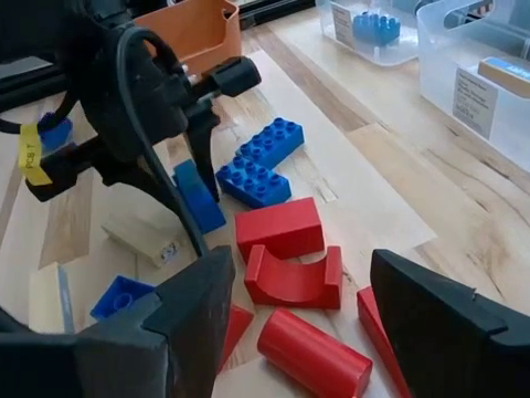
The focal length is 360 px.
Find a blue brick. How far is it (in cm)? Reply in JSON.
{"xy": [251, 182], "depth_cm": 31.0}
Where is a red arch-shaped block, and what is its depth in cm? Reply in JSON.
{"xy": [285, 283], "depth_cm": 24.2}
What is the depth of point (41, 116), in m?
0.54
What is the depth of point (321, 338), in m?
0.20
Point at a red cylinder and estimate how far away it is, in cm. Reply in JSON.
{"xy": [313, 357], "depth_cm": 18.9}
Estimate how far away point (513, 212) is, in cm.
25.9
